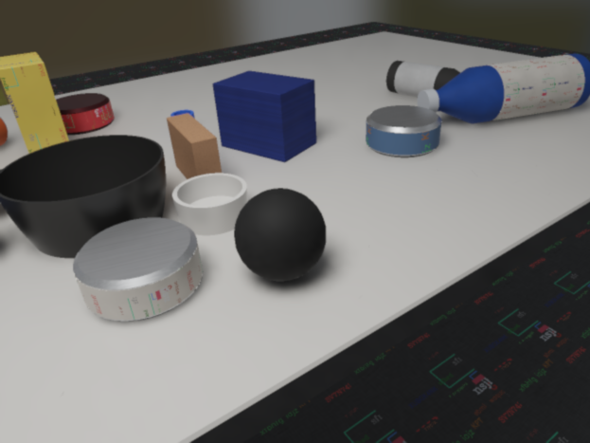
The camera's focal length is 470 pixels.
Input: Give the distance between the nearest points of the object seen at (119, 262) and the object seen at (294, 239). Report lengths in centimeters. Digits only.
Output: 2.7
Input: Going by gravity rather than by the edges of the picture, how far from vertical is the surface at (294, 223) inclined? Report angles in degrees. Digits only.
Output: 42
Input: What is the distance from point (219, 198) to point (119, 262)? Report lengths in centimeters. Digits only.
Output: 14.6
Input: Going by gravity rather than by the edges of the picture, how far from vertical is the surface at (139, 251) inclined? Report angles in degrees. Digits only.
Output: 90
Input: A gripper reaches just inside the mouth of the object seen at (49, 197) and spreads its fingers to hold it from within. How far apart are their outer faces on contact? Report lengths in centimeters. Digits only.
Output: 13.2
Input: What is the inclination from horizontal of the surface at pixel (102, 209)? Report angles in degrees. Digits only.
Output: 83
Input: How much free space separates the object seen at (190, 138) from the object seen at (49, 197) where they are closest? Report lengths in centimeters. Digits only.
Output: 2.6
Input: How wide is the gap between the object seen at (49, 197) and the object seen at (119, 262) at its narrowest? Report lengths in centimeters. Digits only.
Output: 0.9
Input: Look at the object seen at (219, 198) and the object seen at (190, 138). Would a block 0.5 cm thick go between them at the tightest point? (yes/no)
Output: yes
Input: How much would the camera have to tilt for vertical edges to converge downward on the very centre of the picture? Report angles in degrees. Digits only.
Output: 58
